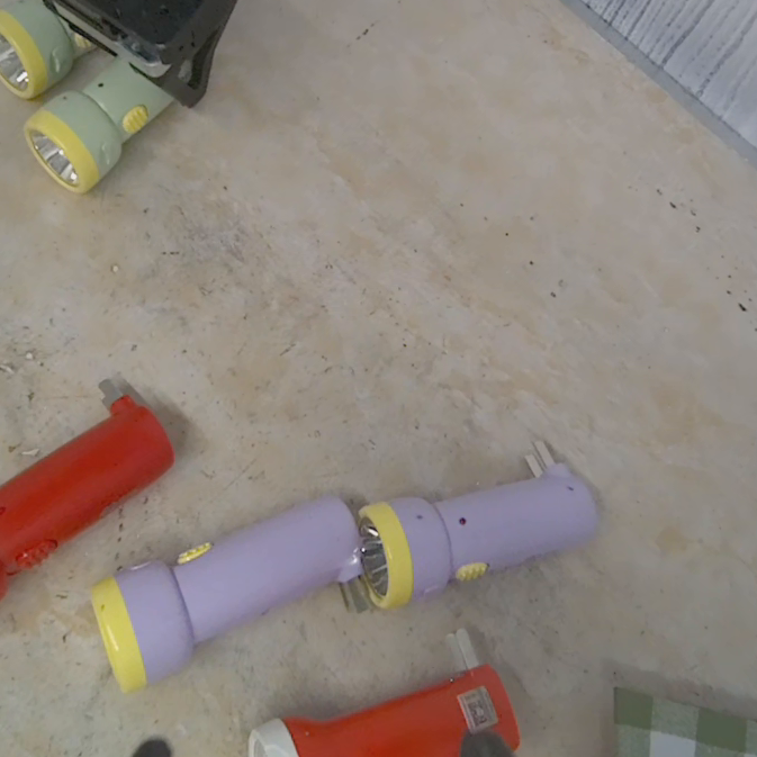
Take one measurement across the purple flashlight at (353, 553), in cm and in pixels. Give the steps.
Physical size ≈ 23.4 cm
Endpoints: (101, 634), (581, 481)
Size in the image = √((581 − 101)² + (634 − 481)²) = 504 px
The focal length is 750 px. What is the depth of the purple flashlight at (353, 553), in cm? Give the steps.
Depth = focal length × physical size ÷ size in the image = 750 × 23.4 ÷ 504 = 34.8 cm
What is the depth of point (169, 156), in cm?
44.5
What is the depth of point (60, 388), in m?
0.381
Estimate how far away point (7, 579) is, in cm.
32.5
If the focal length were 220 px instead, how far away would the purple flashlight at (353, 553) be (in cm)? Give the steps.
Depth = focal length × physical size ÷ size in the image = 220 × 23.4 ÷ 504 = 10.2 cm
